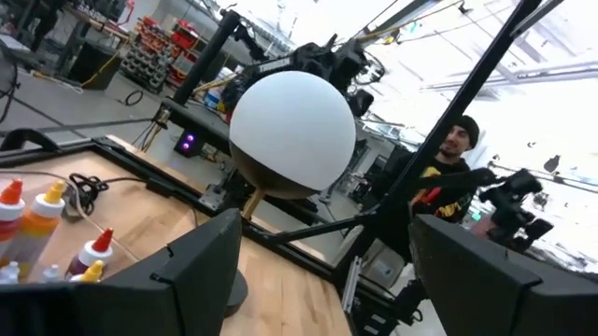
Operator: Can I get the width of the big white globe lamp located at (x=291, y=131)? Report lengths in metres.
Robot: 0.209 m
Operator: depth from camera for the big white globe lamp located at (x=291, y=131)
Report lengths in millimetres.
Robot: 470 mm
